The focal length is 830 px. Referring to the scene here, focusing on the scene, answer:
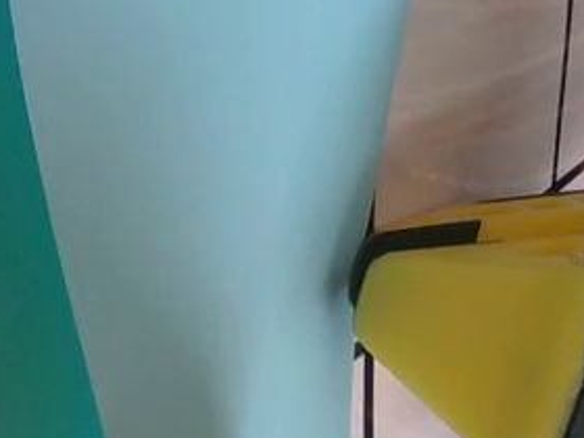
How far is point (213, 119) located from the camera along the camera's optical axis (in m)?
0.092

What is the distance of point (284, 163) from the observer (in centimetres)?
10.7

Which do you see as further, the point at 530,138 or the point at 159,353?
the point at 530,138

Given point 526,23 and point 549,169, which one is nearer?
point 526,23

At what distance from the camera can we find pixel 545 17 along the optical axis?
0.207m

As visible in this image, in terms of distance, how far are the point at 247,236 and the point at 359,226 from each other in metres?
0.041

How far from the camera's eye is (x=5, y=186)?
89 millimetres

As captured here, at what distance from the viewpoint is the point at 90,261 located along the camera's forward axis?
0.079 m

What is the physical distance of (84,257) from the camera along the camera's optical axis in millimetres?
79

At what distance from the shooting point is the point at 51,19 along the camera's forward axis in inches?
2.94

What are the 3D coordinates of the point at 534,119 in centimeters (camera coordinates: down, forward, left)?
(-2.5, 21.5, -6.2)

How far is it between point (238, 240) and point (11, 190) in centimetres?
2.6

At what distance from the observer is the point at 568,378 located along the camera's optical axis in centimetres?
11.1

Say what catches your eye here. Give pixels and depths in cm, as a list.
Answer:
- paper (215, 109): 9.3 cm

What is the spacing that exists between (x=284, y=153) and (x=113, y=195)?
3.1 cm

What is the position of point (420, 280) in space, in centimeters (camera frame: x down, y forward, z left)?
(0.9, 12.7, -1.9)

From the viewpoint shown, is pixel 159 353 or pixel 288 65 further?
pixel 288 65

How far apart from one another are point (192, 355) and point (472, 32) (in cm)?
11.3
